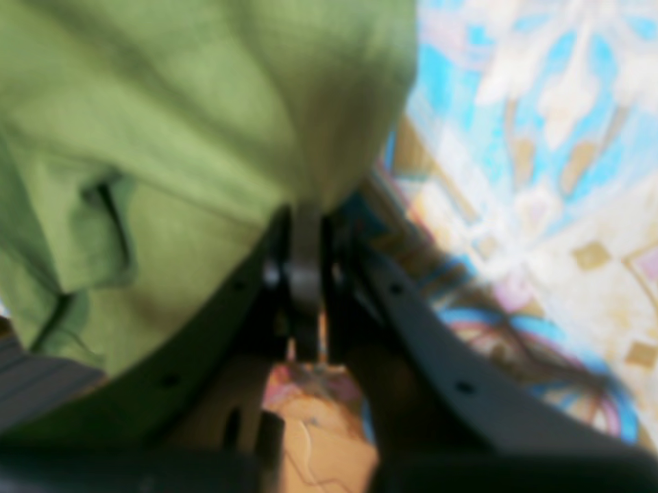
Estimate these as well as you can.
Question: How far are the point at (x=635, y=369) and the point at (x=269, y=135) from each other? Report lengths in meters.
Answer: ~0.129 m

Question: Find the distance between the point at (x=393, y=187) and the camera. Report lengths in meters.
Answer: ~0.121 m

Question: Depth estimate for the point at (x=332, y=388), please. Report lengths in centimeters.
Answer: ~14.9 cm

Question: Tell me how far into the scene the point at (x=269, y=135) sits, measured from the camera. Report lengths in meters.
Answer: ~0.114 m

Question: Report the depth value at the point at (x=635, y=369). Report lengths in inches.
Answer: ~4.5 in

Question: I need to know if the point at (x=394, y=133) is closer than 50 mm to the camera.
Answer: no

